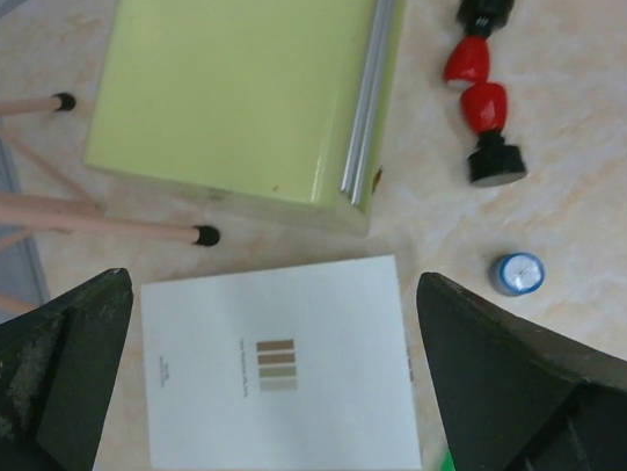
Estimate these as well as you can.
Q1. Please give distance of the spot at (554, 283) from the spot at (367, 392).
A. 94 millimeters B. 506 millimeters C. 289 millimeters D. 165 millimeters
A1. D

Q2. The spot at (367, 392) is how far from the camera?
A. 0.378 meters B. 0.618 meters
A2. A

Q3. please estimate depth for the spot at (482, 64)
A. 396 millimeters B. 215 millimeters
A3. A

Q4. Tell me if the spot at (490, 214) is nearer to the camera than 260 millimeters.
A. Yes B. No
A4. B

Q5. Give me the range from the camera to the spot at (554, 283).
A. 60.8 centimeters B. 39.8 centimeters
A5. B

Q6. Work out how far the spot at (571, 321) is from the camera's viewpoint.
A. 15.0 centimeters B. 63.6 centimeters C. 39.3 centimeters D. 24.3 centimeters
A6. C

